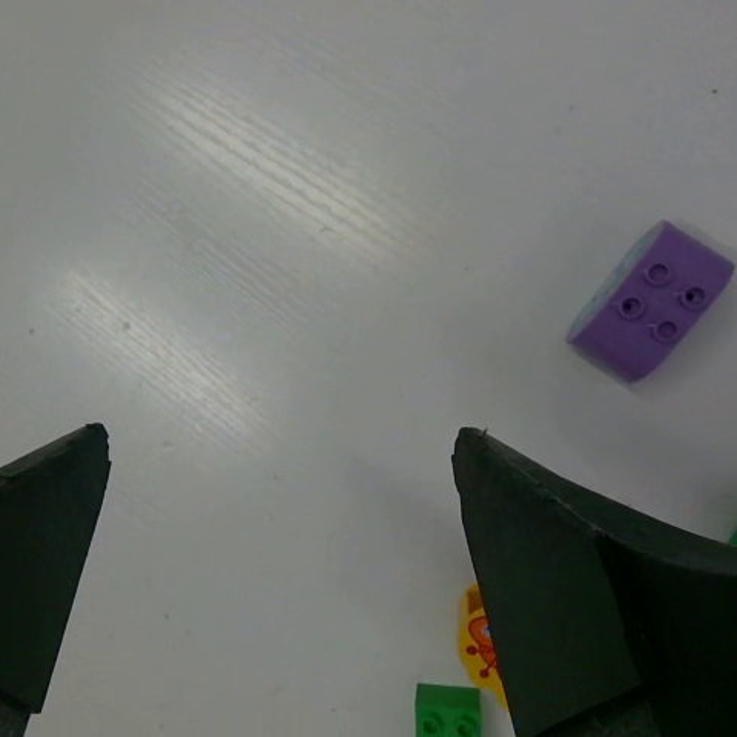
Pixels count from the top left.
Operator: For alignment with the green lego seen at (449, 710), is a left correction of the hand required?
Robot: no
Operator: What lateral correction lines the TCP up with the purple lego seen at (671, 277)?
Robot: right by 15.1 cm
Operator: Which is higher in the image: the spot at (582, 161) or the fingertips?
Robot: the spot at (582, 161)
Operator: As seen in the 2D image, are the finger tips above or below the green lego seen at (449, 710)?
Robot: above
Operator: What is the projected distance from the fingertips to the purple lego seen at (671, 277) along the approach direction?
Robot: 9.7 cm
